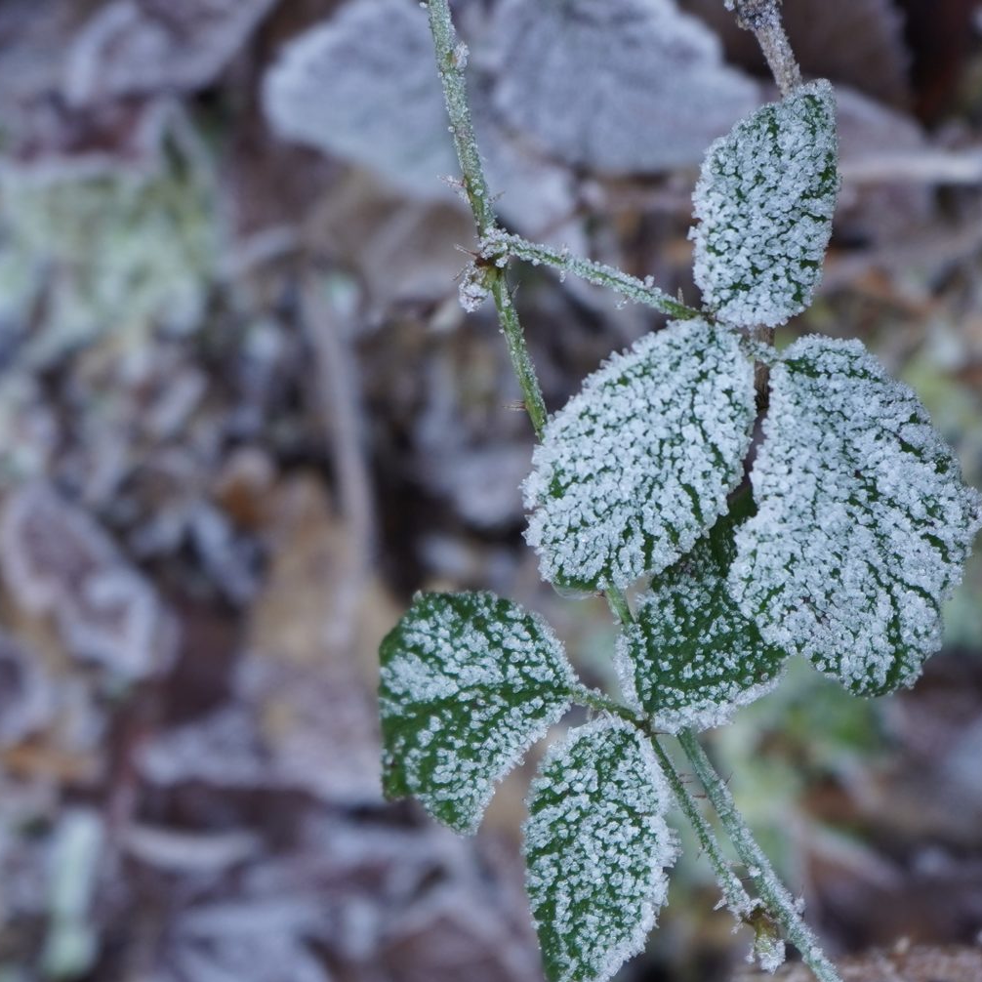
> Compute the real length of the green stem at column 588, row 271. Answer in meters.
I'd guess 0.023 m.
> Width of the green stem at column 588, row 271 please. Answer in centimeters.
Looks like 0.2 cm.
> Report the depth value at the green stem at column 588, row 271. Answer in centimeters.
About 18.1 cm from the camera.
